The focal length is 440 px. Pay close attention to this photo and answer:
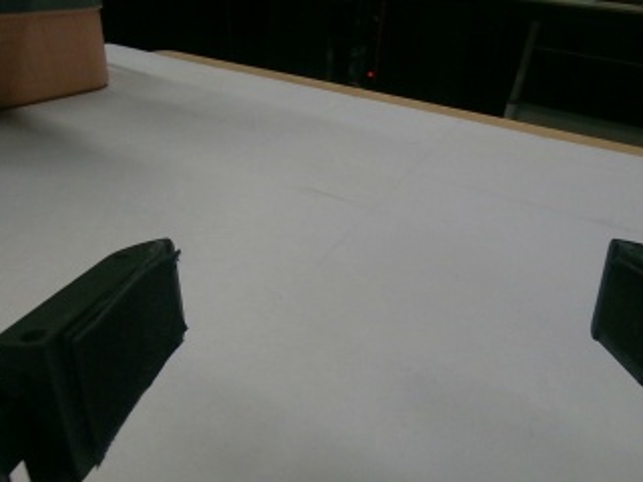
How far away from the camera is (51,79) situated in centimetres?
40.8

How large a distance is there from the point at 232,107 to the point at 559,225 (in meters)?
0.311

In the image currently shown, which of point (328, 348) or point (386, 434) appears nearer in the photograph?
point (386, 434)

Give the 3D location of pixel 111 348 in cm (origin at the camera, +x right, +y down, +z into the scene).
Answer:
(-3.2, 1.7, 7.0)

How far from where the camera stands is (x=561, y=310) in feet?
0.649

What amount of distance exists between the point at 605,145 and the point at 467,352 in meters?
0.355

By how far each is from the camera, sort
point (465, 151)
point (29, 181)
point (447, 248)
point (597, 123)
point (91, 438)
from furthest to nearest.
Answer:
point (597, 123), point (465, 151), point (29, 181), point (447, 248), point (91, 438)

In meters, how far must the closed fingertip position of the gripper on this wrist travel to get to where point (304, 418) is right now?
0.071

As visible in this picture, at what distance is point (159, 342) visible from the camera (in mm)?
83

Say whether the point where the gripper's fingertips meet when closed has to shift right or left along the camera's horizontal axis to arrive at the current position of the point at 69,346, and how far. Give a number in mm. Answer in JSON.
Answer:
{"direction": "left", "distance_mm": 50}

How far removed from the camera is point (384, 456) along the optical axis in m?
0.139

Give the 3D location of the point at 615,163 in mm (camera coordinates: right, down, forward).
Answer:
(246, -65, 347)

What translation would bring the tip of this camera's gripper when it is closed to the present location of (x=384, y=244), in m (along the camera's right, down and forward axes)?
(0.019, -0.005, 0.128)

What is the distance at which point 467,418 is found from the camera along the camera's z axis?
150 millimetres

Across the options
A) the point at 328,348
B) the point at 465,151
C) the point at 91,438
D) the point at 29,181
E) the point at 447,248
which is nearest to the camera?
the point at 91,438

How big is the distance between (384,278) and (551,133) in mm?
328

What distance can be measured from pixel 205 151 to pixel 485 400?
0.265 m

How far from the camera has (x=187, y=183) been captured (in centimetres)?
29.3

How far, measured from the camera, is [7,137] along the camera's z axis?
343 mm

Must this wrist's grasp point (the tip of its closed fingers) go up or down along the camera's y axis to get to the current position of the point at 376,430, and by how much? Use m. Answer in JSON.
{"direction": "down", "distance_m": 0.058}

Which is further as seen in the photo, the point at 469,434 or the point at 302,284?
the point at 302,284

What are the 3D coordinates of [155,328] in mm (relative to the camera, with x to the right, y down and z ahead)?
(-30, 16, 81)

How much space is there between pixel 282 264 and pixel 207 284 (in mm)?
37

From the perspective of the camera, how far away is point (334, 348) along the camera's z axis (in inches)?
6.96

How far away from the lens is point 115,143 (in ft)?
1.123

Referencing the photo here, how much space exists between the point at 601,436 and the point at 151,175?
0.285 meters

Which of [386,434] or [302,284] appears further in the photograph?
[302,284]
